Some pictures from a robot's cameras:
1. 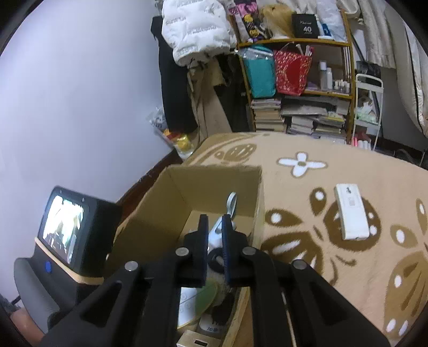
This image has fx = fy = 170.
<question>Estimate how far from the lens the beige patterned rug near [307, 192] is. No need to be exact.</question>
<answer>Approx. 26 cm</answer>
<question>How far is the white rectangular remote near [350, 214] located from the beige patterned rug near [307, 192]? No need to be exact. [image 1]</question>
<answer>Approx. 9 cm</answer>
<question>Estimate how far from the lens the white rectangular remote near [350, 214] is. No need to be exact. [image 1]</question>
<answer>Approx. 19 cm</answer>
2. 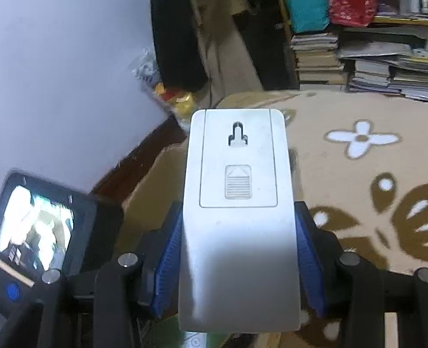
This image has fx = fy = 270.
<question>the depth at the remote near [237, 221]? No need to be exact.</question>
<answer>Approx. 11 cm</answer>
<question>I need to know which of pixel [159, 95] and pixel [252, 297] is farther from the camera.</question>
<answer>Pixel [159, 95]</answer>
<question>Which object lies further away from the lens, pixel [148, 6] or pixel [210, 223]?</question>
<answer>Pixel [148, 6]</answer>
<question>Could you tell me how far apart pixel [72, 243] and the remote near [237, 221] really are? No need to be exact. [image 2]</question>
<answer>Approx. 9 cm</answer>
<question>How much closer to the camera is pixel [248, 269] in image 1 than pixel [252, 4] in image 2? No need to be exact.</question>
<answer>89 cm</answer>
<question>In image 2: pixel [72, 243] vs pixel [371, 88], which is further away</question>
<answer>Pixel [371, 88]</answer>
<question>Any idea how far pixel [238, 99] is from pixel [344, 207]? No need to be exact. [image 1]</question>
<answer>Approx. 102 cm</answer>
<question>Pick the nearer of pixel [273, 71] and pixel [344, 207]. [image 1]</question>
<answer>Pixel [344, 207]</answer>
